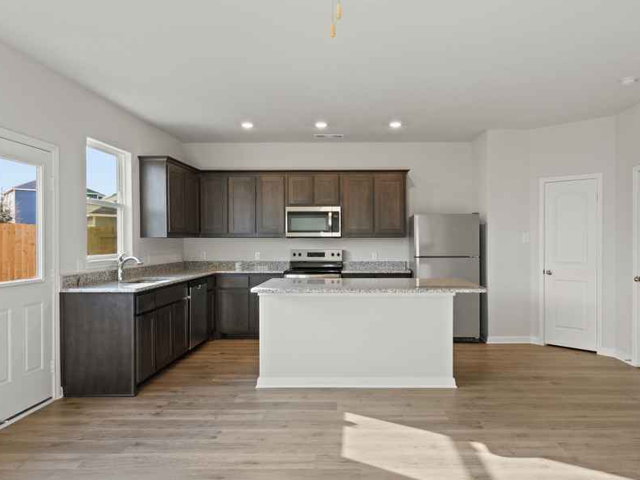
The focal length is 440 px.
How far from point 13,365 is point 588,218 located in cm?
553

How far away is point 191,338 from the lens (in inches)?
192

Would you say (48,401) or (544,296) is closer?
(48,401)

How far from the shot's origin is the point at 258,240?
619 centimetres

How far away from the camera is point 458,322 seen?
5.34 m

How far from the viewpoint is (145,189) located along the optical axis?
486 cm

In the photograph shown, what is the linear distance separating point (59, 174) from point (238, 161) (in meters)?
2.86

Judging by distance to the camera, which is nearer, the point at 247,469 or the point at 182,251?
the point at 247,469

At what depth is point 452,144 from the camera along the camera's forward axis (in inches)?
238

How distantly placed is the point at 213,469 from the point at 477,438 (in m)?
1.60

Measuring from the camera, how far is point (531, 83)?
12.0 ft

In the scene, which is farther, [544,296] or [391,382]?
[544,296]

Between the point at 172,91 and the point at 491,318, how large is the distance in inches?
171

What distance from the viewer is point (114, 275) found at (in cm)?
433

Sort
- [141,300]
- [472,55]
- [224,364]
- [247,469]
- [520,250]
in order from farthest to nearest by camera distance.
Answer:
[520,250], [224,364], [141,300], [472,55], [247,469]

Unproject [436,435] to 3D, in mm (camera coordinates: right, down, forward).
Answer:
(745, 1249, 2802)

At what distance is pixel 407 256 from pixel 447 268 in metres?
0.78

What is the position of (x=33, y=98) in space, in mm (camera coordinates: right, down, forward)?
(-2102, -1040, 3283)

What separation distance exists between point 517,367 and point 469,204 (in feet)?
8.23

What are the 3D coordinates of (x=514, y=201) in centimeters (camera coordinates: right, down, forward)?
(237, -47, 528)

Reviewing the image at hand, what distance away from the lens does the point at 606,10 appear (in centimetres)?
247

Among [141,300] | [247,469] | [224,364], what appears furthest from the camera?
[224,364]

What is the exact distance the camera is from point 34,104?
10.8 ft
